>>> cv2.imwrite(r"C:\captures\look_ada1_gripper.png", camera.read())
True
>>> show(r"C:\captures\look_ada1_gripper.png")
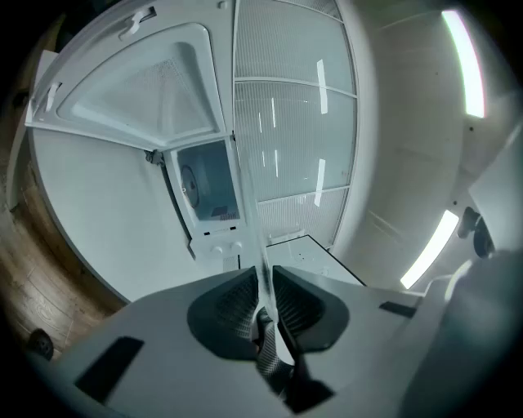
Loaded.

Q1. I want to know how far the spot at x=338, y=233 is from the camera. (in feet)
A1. 5.9 feet

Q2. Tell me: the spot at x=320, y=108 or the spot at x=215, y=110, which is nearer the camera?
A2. The spot at x=215, y=110

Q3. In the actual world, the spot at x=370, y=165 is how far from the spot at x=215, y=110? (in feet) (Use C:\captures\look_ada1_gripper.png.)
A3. 6.6 feet

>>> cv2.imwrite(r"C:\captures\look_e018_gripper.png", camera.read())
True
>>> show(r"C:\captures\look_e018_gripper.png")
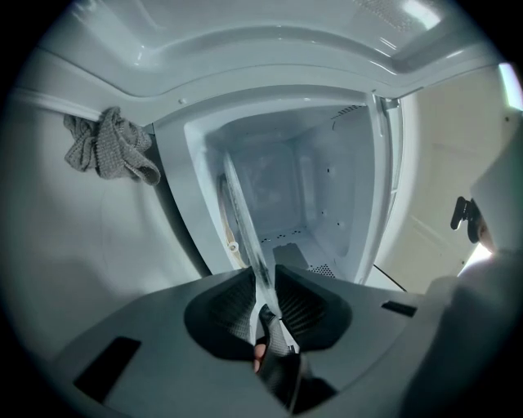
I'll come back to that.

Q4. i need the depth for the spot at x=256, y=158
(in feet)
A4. 1.0 feet

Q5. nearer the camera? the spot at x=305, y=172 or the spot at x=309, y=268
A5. The spot at x=309, y=268

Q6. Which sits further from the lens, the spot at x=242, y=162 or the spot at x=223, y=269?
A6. The spot at x=242, y=162

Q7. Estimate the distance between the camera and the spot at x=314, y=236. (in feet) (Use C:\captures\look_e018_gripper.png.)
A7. 1.1 feet

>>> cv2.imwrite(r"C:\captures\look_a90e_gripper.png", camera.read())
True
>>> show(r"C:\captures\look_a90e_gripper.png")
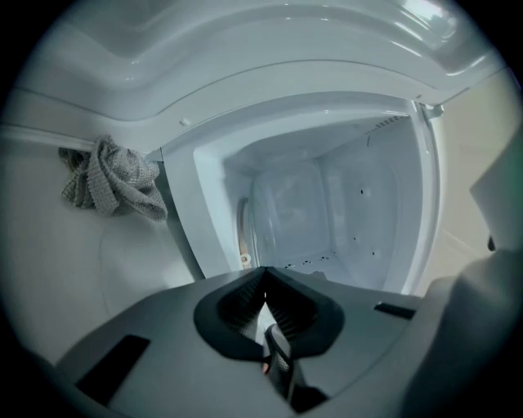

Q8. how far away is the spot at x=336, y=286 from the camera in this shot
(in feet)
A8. 0.2 feet

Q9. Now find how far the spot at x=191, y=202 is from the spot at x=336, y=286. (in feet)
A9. 0.4 feet

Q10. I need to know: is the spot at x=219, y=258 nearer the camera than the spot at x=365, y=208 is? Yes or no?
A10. Yes

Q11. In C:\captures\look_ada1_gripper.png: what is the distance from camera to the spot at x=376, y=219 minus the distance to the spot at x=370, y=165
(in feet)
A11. 1.0 feet

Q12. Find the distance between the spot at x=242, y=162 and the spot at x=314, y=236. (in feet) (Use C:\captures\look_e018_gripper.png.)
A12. 0.9 feet

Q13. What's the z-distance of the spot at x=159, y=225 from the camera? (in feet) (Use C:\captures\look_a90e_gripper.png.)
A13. 0.3 feet

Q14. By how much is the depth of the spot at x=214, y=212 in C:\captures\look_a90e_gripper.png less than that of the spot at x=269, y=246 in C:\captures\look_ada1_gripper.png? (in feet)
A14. 4.2 feet

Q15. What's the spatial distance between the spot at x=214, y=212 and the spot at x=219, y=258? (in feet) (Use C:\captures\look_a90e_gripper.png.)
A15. 0.1 feet

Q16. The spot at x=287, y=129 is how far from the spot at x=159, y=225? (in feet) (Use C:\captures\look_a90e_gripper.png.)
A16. 0.4 feet

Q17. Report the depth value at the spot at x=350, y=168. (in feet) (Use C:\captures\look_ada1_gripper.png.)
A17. 4.2 feet

